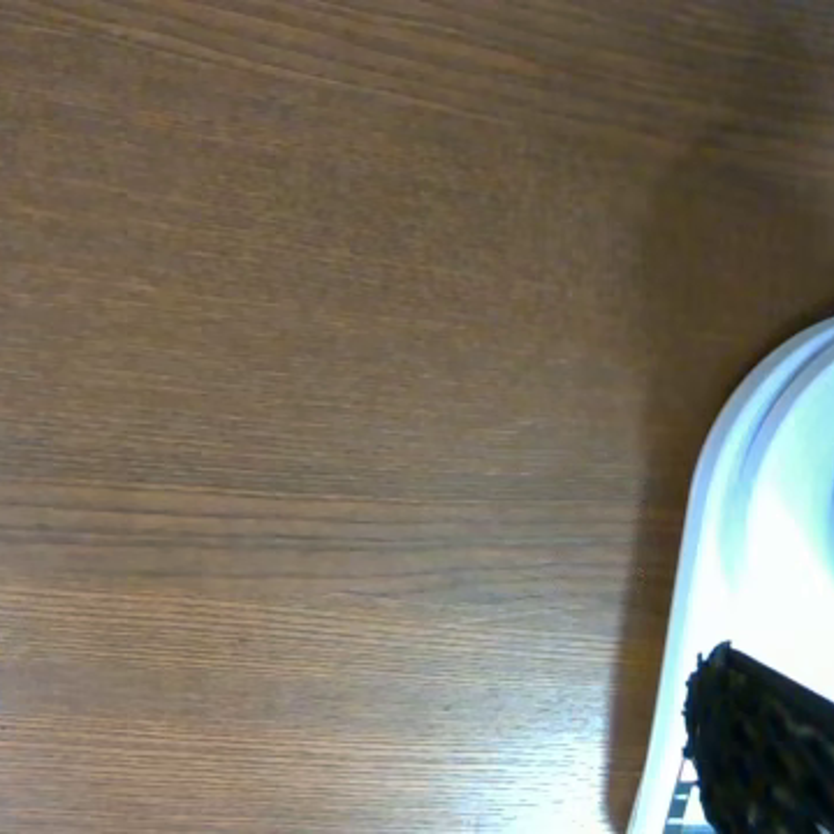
Does reaching the scale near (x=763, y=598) mean moving the hand left or right?
=> Right.
Approach-axis distance from fingertips to the scale, please.
=> ~0.130m.
